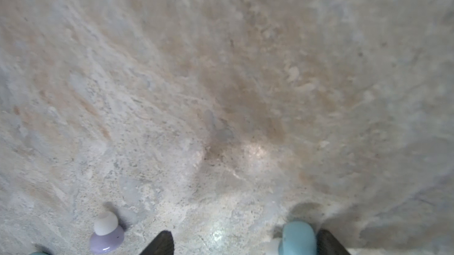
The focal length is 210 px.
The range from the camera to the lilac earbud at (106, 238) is 12 cm.
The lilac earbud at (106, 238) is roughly 2 cm across.
